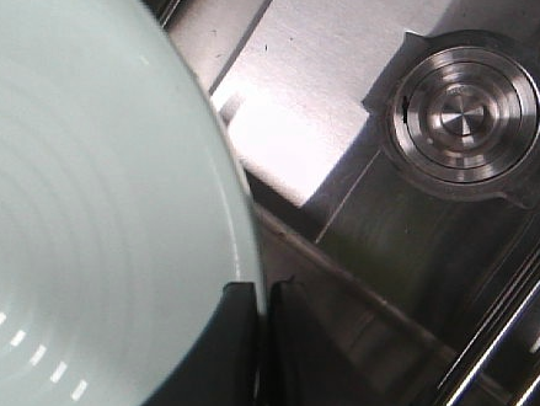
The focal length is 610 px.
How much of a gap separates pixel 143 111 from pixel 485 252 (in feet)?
1.270

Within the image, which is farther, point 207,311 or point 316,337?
point 207,311

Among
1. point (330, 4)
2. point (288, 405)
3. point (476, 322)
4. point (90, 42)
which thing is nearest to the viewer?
point (288, 405)

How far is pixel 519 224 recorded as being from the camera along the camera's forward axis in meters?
0.457

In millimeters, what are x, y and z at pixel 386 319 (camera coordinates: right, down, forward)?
(89, 89, 472)

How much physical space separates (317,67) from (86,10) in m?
0.396

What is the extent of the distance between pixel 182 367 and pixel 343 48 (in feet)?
1.472

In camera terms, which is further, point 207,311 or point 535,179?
point 535,179

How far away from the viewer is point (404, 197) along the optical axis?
48.3cm

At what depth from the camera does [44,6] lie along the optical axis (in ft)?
0.442

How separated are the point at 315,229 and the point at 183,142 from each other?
0.390 meters

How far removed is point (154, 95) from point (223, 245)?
0.034 m

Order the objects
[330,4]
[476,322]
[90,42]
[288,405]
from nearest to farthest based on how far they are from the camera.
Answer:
[288,405] → [90,42] → [476,322] → [330,4]

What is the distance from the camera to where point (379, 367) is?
458 mm

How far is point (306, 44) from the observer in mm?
513

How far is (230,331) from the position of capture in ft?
0.314

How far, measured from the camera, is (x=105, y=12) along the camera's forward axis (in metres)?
0.124

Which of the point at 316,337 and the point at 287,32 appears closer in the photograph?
the point at 316,337

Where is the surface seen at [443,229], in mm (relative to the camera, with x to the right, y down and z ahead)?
(134, 20, 473)

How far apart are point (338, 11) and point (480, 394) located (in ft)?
1.021

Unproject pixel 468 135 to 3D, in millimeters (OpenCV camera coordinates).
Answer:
(152, -52, 468)

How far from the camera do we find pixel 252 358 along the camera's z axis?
0.095 meters

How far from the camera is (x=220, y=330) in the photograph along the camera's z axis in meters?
0.096
